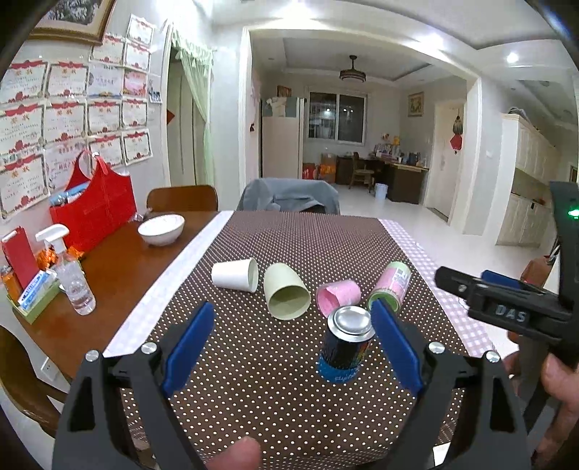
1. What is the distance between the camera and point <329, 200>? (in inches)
Roughly 43.9 inches.
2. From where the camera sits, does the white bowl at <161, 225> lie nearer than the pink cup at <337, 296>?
no
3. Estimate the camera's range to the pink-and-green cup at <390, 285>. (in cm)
39.2 centimeters or so.
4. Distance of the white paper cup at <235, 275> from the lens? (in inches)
I'd say 17.3 inches.
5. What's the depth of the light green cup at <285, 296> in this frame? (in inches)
About 17.2 inches.
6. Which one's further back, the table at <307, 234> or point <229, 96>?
Point <229, 96>.
